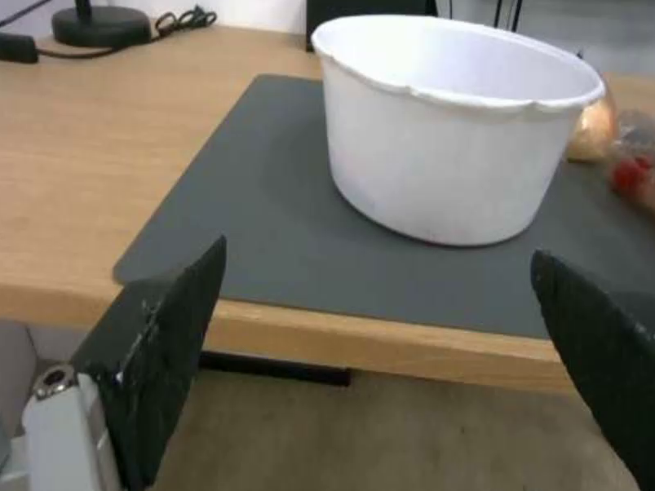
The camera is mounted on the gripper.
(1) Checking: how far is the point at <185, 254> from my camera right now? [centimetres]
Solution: 28.9 cm from the camera.
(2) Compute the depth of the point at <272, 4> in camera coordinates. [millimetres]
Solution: It's about 798 mm away.
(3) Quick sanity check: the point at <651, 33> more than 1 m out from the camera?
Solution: Yes
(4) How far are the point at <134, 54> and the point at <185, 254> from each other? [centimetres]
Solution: That's roughly 45.3 cm.
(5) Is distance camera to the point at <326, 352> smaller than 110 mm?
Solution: No
